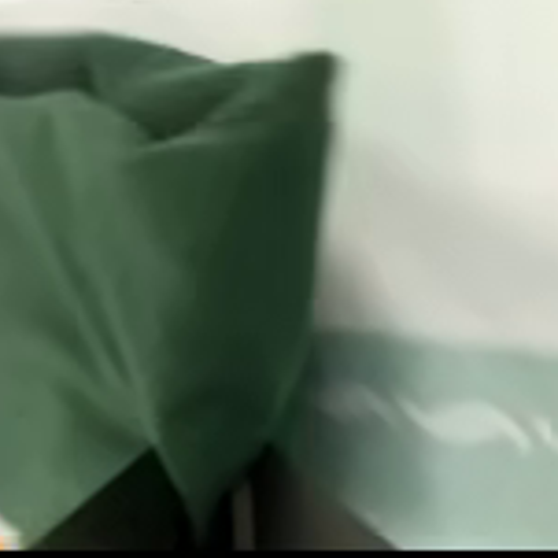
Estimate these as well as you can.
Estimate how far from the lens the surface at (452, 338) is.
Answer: ~22.1 centimetres
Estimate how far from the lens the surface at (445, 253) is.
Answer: ~21.8 centimetres
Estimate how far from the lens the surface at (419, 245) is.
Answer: ~22.3 centimetres
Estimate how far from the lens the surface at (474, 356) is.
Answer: ~21.7 centimetres
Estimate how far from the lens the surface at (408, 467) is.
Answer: ~23.9 centimetres
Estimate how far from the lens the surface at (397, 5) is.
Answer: ~21.7 centimetres
